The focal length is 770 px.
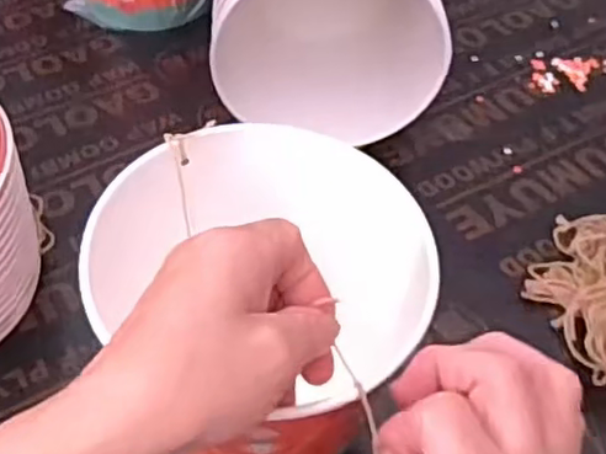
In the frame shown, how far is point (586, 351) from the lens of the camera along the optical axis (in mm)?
502

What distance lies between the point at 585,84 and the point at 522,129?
0.271 feet

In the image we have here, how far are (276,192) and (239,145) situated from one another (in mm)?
33

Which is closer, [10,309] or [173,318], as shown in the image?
[173,318]

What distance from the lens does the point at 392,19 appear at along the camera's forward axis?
2.174ft

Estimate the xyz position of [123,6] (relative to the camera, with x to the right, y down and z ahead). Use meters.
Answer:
(-0.161, -0.198, 0.664)

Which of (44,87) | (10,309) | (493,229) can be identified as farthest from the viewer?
(44,87)

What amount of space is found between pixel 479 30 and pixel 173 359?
55.1 cm

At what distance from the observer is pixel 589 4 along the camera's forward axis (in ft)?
2.508

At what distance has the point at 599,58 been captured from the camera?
2.305 ft

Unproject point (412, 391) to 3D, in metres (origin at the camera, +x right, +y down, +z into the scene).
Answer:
(0.041, 0.064, 0.325)

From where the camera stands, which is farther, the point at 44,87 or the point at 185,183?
the point at 44,87

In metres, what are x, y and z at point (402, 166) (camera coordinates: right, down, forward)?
(0.072, -0.047, 0.603)

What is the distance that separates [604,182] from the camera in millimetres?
609

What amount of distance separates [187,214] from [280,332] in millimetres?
148

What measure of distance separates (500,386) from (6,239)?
29.3 cm

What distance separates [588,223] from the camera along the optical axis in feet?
1.832

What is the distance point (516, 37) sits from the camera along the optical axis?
72.3 cm

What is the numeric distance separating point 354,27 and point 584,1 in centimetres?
24.3

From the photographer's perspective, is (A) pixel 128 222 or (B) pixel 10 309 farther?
(B) pixel 10 309

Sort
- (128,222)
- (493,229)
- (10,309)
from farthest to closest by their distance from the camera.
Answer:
(493,229)
(10,309)
(128,222)

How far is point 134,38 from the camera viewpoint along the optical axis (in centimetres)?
69.1

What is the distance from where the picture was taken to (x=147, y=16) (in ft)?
2.279
